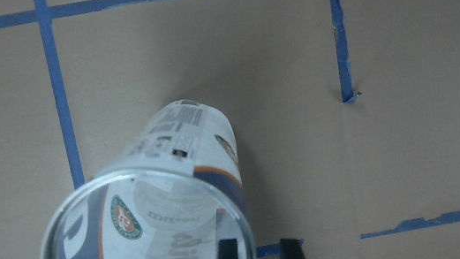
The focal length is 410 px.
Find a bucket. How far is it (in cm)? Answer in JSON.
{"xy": [134, 237], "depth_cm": 21.0}
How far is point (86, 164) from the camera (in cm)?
35.8
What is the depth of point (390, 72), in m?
0.353
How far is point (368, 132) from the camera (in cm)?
35.9
